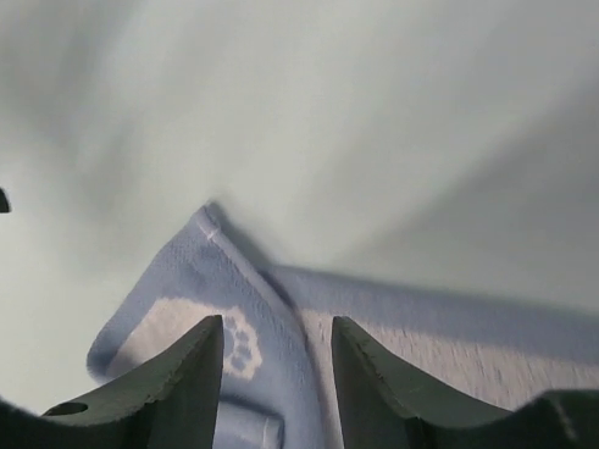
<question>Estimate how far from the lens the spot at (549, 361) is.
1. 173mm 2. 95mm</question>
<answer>1.</answer>
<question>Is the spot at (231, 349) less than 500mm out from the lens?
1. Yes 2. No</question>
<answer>1.</answer>
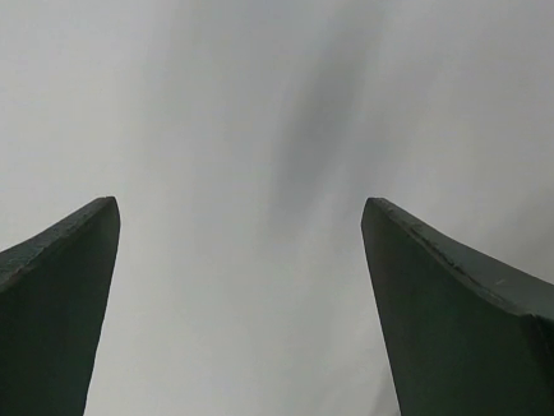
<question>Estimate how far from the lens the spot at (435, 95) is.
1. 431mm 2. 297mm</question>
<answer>2.</answer>
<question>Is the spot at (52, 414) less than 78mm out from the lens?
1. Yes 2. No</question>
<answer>2.</answer>
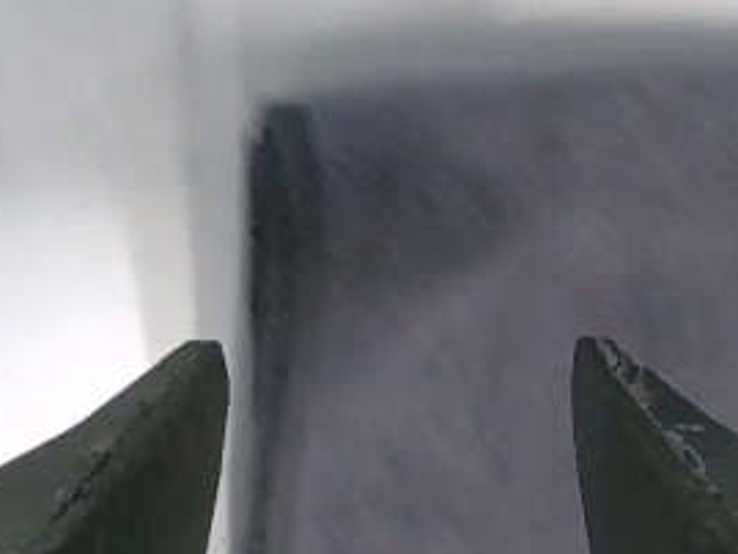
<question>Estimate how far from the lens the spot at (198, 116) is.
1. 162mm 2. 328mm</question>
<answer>1.</answer>
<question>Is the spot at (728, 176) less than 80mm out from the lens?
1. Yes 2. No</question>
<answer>2.</answer>
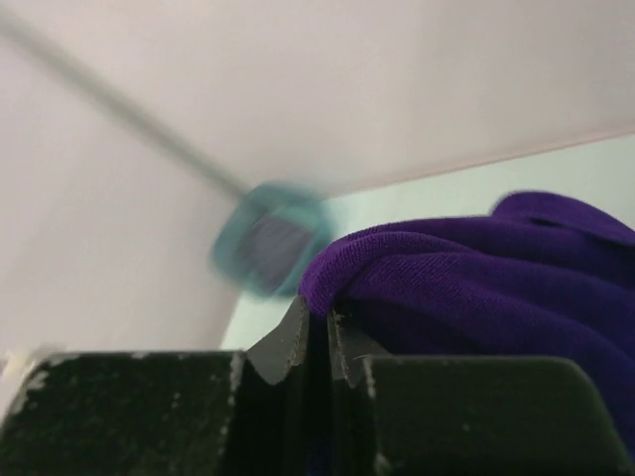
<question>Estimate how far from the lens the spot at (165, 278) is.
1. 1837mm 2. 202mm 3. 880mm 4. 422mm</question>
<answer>3.</answer>
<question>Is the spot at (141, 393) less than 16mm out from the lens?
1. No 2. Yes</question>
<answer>1.</answer>
